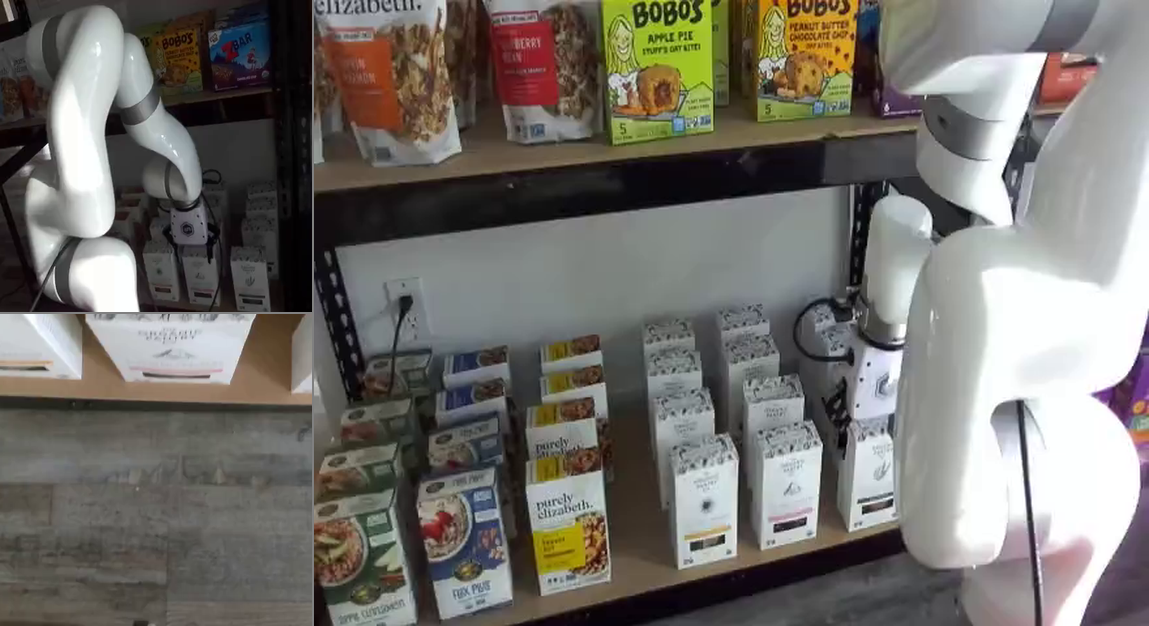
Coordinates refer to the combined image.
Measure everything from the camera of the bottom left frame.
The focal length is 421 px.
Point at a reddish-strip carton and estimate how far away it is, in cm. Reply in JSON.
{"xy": [173, 345], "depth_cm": 34.8}
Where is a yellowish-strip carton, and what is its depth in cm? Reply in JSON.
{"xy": [15, 338], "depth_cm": 36.3}
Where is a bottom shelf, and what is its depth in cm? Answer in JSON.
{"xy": [177, 391], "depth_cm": 48.3}
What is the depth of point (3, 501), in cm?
54.8
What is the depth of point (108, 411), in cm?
55.4
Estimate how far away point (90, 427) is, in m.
0.553
